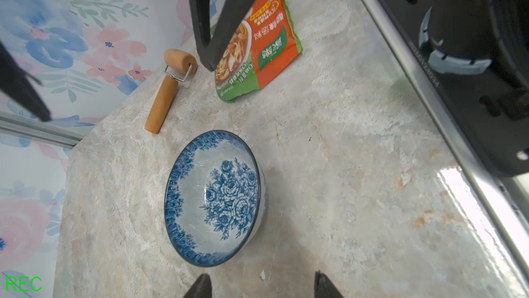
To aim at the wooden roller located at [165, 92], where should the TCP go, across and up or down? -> Roughly 16cm to the left and 5cm up.
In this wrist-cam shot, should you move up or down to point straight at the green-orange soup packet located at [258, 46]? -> The answer is up.
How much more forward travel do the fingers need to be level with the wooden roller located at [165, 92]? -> Close to 28cm.
